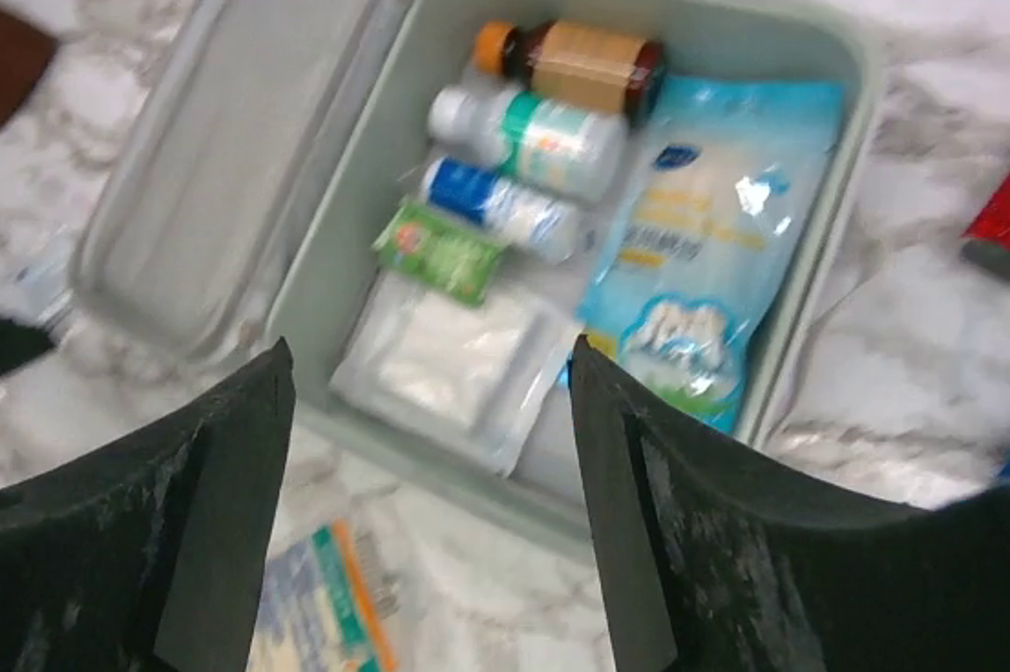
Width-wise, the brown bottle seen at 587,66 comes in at 1.6 inches.
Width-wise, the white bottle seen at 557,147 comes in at 1.6 inches.
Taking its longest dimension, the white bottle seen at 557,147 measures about 4.0 inches.
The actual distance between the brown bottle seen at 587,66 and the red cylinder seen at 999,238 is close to 7.7 inches.
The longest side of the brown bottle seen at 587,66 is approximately 3.9 inches.
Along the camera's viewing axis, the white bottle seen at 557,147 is 13.8 inches out.
